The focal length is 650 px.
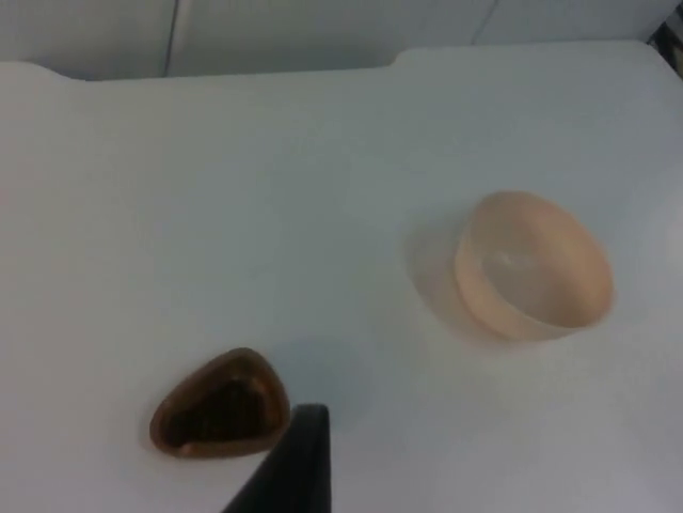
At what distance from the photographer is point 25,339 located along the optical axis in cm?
44.9

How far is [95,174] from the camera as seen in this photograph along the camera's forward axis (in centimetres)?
54.3

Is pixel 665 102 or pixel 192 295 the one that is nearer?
pixel 192 295

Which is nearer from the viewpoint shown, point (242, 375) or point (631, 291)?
point (242, 375)

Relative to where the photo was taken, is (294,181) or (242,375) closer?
(242,375)

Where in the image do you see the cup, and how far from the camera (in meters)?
[220, 416], 0.455 meters

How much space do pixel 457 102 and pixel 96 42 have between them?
401 mm

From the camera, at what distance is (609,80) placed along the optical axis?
93.1 centimetres

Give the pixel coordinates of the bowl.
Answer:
(533,266)

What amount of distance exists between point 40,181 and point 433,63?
0.48 meters

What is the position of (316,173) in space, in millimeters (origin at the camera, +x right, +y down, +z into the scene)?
(-28, -91, 632)

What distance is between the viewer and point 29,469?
0.41 m

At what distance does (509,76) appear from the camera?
0.85 meters

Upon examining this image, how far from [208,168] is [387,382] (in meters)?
0.25

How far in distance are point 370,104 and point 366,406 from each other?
35.6cm

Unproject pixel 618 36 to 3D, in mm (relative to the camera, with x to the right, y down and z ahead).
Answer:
(414, -351, 1004)

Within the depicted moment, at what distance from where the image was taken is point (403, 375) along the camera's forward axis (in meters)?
0.54

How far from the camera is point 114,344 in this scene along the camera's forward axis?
0.47 m

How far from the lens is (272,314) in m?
0.53
